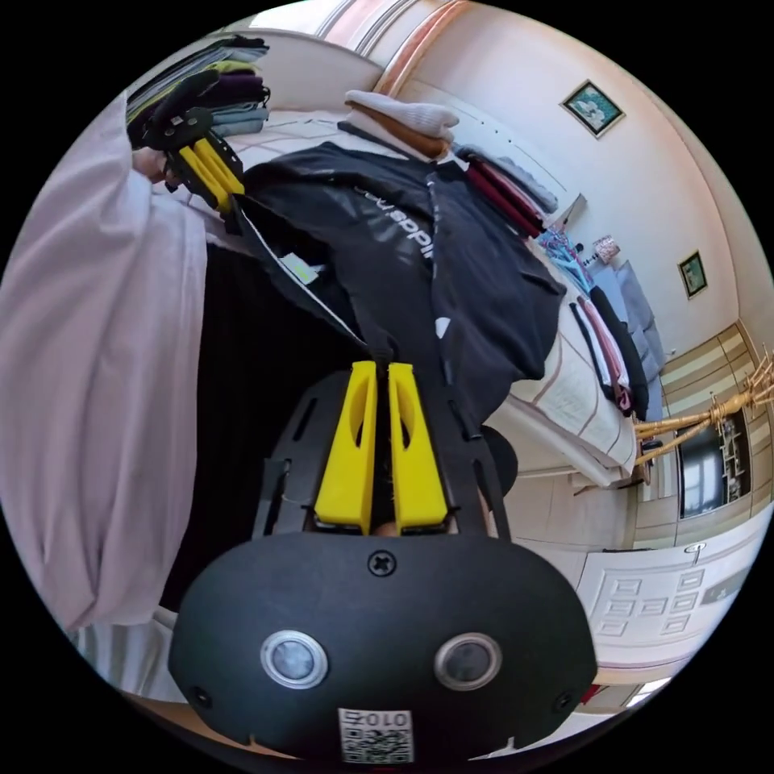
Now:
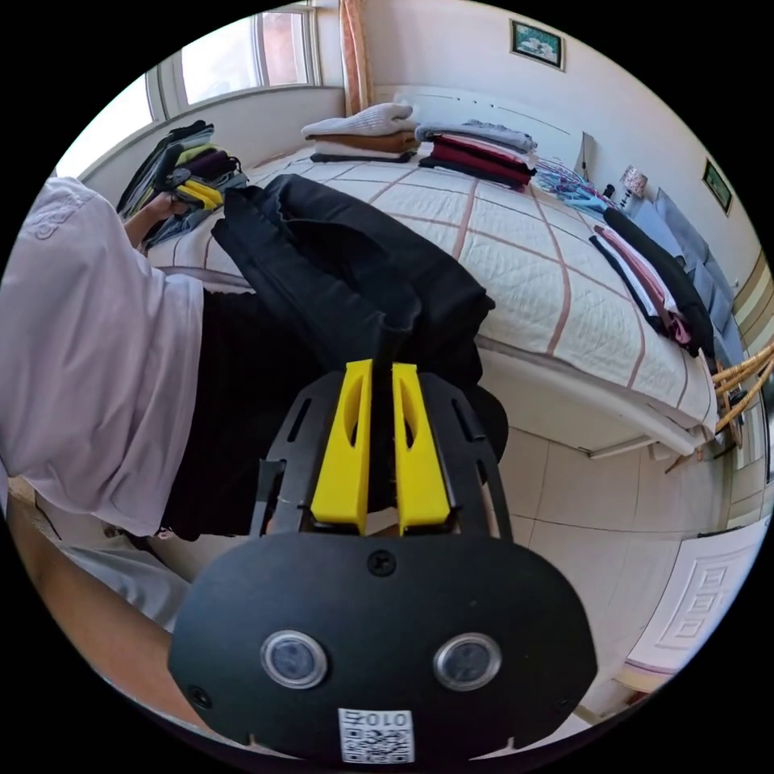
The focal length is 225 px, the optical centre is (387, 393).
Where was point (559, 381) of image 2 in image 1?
[529, 424]
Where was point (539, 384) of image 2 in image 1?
[513, 423]
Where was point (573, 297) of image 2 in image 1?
[562, 364]
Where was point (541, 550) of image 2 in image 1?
hidden
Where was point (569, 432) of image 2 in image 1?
hidden
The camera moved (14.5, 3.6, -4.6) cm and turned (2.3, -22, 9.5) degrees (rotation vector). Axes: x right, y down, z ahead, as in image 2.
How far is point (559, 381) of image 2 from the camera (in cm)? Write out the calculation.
Match in image 1: (529, 424)
Lens distortion: too large to triangulate
Estimated depth ≈ 31.4 cm
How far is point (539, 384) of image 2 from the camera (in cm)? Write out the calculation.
Match in image 1: (513, 423)
Lens distortion: too large to triangulate
Estimated depth ≈ 33.9 cm
